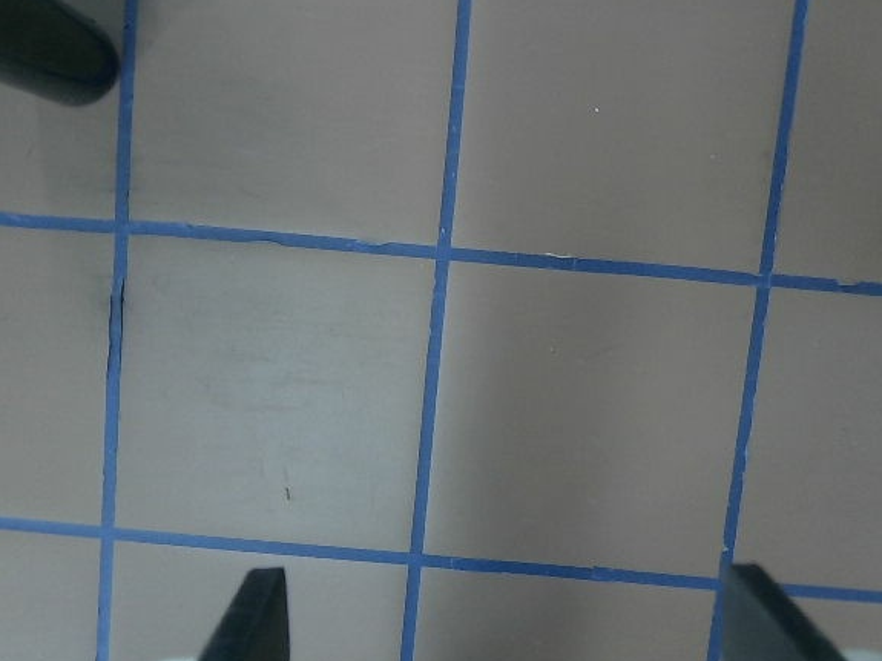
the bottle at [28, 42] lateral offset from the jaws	25.5 cm to the left.
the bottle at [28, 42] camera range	41.2 cm.
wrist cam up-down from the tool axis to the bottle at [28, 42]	19.7 cm up.
